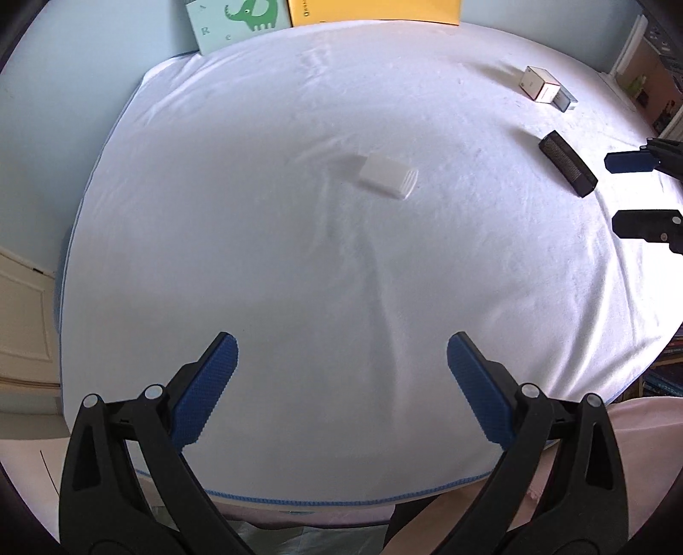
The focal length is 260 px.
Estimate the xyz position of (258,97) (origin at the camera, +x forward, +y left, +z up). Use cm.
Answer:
(25.6, 10.0, 20.3)

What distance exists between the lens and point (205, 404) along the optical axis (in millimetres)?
76

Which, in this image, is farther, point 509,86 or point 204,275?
point 509,86

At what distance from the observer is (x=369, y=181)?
0.680ft

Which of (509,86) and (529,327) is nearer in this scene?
(529,327)

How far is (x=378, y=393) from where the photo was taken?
0.159m

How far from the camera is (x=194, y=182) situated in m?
0.221

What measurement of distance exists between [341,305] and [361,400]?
2.60 inches

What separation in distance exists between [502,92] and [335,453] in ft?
1.433

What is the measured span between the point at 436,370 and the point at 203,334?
170mm

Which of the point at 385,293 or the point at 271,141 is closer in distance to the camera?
the point at 385,293

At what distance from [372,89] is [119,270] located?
335 millimetres

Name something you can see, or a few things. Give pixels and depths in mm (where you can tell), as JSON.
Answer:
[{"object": "green elephant book", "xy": [239, 21]}, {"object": "pink-and-white carton", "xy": [538, 84]}, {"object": "yellow book", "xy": [375, 11]}, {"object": "pale blue carton", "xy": [565, 99]}, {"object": "small white box", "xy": [387, 176], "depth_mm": 208}, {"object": "white cloth", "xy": [256, 239], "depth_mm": 197}]

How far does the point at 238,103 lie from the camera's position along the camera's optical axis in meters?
0.256

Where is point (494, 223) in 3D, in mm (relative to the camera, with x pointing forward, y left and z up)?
(191, -126, 37)

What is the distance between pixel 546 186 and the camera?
20.1 cm

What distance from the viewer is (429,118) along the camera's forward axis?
0.754 feet

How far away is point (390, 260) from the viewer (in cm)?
18.7
